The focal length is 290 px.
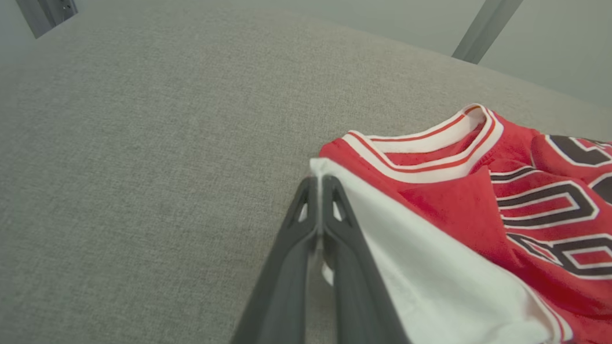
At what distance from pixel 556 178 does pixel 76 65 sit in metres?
0.371

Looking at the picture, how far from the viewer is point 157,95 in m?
0.226

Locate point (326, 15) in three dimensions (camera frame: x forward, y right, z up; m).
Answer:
(0.647, 0.048, 0.362)

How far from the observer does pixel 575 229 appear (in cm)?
15.2

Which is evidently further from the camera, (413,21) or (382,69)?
(413,21)

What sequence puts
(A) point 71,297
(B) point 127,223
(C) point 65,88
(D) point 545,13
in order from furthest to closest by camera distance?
(D) point 545,13, (C) point 65,88, (B) point 127,223, (A) point 71,297

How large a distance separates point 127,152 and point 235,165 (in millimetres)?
72

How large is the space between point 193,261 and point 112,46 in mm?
231

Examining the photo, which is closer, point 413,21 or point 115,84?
point 115,84

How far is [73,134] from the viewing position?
0.192 metres

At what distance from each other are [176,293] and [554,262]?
0.668 ft

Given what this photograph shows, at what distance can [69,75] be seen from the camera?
0.752 ft

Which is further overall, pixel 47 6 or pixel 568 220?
pixel 47 6

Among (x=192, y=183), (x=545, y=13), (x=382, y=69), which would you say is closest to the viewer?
(x=192, y=183)

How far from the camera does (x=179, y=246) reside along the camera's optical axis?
0.527 ft

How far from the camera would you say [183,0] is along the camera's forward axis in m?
0.344

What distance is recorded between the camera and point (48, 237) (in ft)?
0.497

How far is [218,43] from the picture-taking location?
0.942ft

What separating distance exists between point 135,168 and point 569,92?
983 millimetres

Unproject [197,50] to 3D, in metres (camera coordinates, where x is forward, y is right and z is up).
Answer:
(0.273, -0.105, 0.118)

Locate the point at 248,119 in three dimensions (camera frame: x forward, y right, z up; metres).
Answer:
(0.225, -0.045, 0.042)

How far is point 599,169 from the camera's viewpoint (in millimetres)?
163

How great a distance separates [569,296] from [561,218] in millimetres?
44
